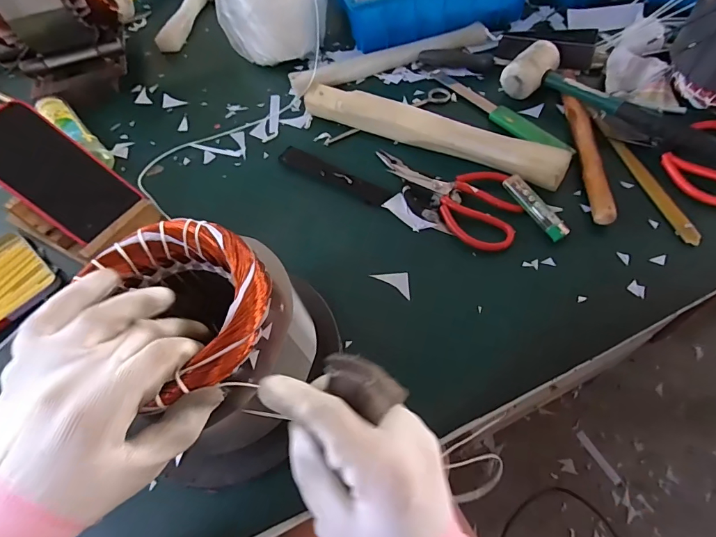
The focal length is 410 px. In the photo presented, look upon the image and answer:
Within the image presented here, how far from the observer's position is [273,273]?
0.297 metres

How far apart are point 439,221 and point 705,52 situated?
1.126ft

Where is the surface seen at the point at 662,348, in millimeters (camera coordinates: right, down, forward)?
(804, 210, 1023)

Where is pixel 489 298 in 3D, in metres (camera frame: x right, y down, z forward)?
(0.138, 0.032, 0.417)

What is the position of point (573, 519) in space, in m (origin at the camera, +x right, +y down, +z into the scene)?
(0.476, 0.552, 0.865)

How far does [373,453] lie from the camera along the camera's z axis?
0.188m

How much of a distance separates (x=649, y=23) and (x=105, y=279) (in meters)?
0.692

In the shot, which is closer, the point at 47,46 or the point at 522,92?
the point at 522,92

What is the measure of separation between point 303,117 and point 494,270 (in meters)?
0.333

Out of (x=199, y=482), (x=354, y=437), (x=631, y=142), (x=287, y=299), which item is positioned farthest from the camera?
(x=631, y=142)

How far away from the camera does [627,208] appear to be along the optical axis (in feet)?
1.379

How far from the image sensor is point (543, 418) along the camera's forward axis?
0.969 m

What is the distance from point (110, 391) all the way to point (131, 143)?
1.566 ft

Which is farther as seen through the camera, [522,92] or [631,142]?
[522,92]

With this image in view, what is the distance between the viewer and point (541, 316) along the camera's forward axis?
0.389 metres

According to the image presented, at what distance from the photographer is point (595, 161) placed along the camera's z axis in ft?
1.395

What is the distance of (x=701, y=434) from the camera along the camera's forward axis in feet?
3.030

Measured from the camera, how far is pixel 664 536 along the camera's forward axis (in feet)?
2.767

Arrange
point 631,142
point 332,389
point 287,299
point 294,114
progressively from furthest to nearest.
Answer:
1. point 294,114
2. point 631,142
3. point 287,299
4. point 332,389

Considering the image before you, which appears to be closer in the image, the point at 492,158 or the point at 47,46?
the point at 492,158

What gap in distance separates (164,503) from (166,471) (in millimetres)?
51

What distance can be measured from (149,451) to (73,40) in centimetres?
64.2

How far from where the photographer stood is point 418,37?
23.47 inches
